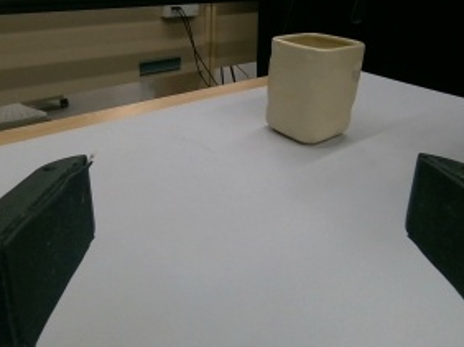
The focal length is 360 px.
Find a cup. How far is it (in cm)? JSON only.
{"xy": [316, 63], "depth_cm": 35.5}
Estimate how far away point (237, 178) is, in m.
0.341
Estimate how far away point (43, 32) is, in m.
1.314
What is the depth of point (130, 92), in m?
2.393
